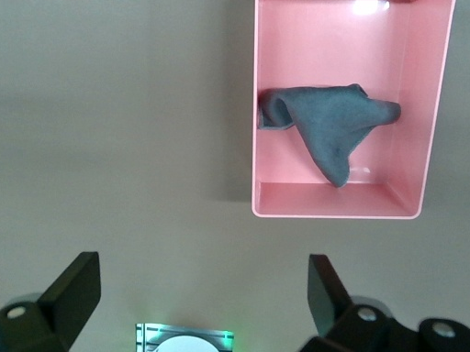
Estimate the distance from the camera to the bin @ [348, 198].
0.555 m
Camera view: the bin left or right of the gripper?
right
